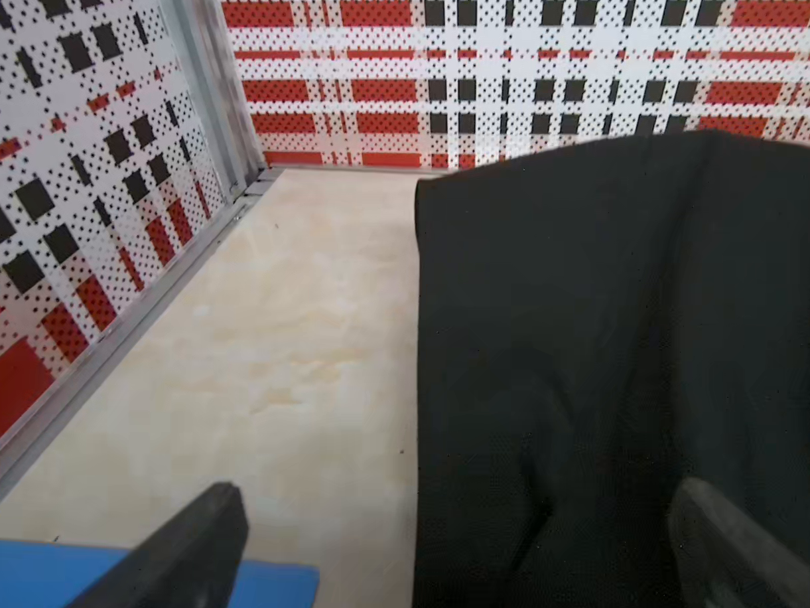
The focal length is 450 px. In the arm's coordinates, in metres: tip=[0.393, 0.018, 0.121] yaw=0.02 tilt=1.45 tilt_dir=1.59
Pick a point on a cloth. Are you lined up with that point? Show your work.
Cloth: pixel (759, 316)
Spot straight below the gripper: below the image
Error right in the image ≈ 0.111 m
Error up in the image ≈ 0.071 m
Image right, in the arm's axes = (cos(yaw), sin(yaw)) = (cos(0.02), sin(0.02)) = (1.000, 0.020)
Image up, in the arm's axes = (-sin(yaw), cos(yaw)) = (-0.020, 1.000)
Move = error right × image right + error up × image up = 0.111 × (1.000, 0.020) + 0.071 × (-0.020, 1.000) = (0.110, 0.073) m
Goal = tip + move = (0.393, 0.018) + (0.110, 0.073) = (0.503, 0.091) m
Length of the move = √(0.110² + 0.073²) = 0.132 m
Lined up (within 0.02 m)? 0.132 ≥ 0.02, so no
